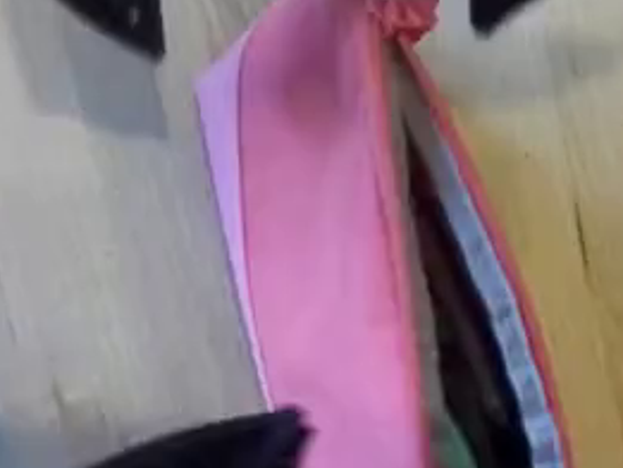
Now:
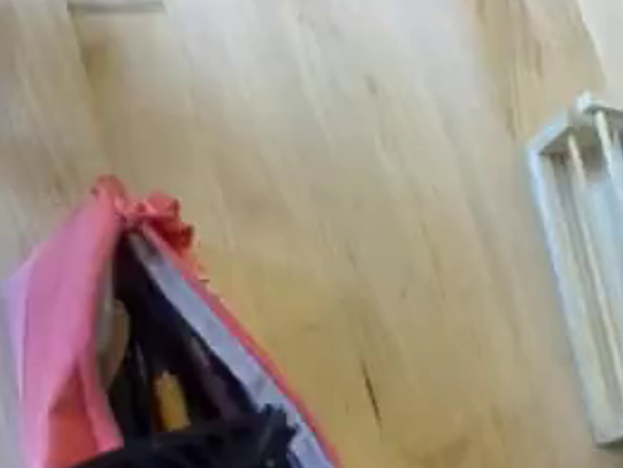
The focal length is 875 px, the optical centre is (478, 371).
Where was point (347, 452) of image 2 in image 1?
[547, 305]
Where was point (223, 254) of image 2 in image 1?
[431, 56]
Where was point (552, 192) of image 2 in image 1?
out of view
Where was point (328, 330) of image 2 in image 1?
[541, 158]
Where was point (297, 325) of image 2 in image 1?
[507, 150]
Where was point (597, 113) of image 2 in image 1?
out of view
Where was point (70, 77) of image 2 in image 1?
out of view
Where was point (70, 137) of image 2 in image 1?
out of view
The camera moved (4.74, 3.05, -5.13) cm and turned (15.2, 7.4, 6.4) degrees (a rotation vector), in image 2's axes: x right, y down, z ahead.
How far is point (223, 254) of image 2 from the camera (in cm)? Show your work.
Match in image 1: (431, 56)
Lens distortion: small
Without the rotation = (431, 56) rotated by (-15.2, -7.4, -6.4) degrees = (301, 310)
Parallax in x = 301 - 223 = 78 px
Pixels from centre = 301 - 478 = -177 px
Depth = (focal length × move right - pixels from centre × move ahead) / parallax = (875 × 4.74 - (-177) × (-5.13)) / 78 = (4147.5 - 908.01) / 78 = 3239.49 / 78 = 41.5 cm
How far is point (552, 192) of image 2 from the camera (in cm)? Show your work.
Match in image 1: out of view, so can't triangulate
Depth ≈ 51.6 cm
